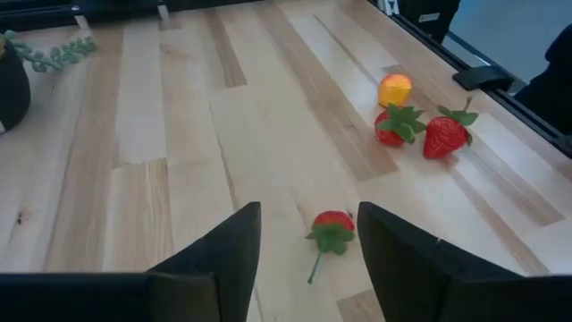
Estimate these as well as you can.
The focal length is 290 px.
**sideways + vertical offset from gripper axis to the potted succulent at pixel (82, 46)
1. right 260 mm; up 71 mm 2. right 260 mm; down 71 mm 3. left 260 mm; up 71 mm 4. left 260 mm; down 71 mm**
3. left 260 mm; up 71 mm

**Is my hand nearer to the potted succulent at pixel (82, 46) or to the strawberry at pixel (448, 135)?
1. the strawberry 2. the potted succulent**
1. the strawberry

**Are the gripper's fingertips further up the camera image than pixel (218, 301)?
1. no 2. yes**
2. yes

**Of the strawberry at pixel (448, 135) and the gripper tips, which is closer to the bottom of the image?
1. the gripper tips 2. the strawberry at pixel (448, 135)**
1. the gripper tips

